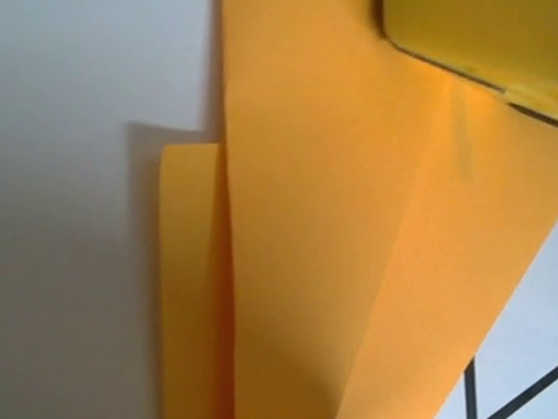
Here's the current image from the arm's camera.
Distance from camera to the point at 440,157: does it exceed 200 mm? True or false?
False.
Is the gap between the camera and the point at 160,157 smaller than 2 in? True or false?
False.
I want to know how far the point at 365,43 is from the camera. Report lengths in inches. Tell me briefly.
The camera sees the point at 365,43 at a depth of 3.7 in.
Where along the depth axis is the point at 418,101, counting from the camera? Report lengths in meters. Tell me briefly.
In camera coordinates, the point at 418,101 has a depth of 0.103 m.
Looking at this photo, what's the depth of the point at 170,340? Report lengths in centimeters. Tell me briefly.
The point at 170,340 lies at roughly 8.1 cm from the camera.
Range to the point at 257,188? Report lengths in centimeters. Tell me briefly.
From the lens, the point at 257,188 is about 8.6 cm away.
